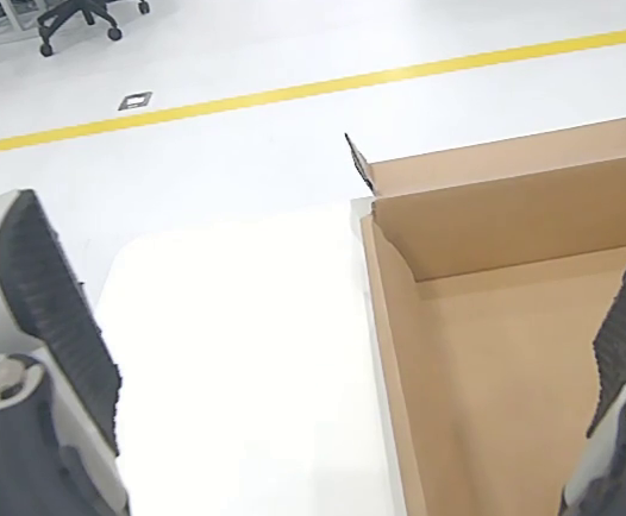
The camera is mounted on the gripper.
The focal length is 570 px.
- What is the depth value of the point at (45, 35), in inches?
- From the viewpoint of this photo, the point at (45, 35) is 112.2 in away.
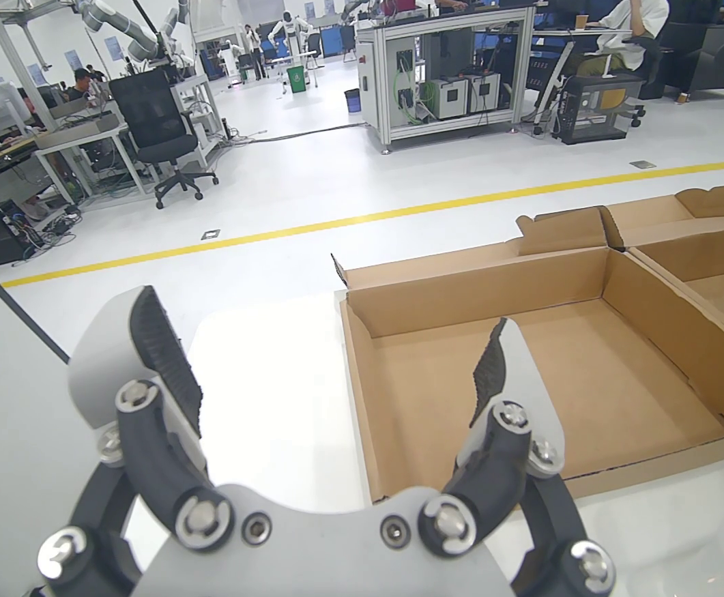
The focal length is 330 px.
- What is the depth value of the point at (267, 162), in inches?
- From the viewpoint of this photo, the point at (267, 162) is 123.1 in away.
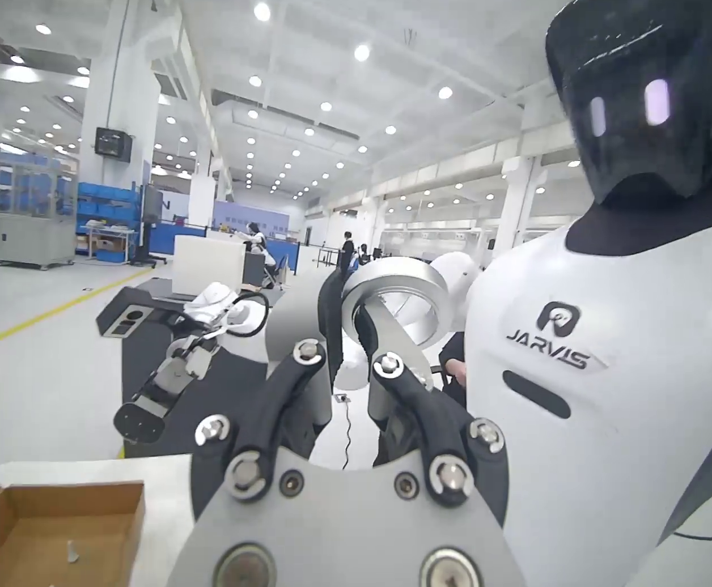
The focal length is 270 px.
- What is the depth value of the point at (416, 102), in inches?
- From the viewpoint of this photo, the point at (416, 102) is 217.0 in away.
